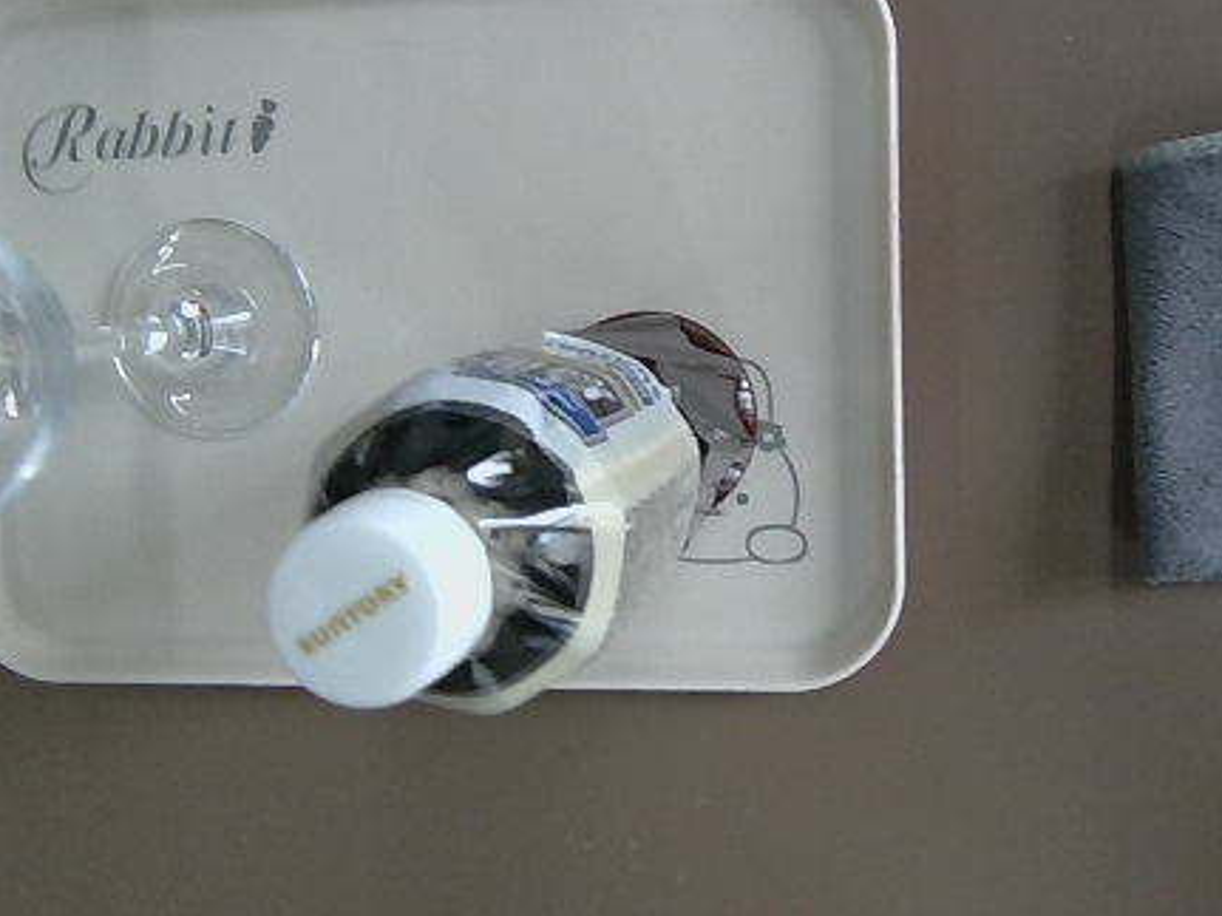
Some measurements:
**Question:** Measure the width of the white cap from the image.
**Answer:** 36 mm

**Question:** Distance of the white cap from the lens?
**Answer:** 206 mm

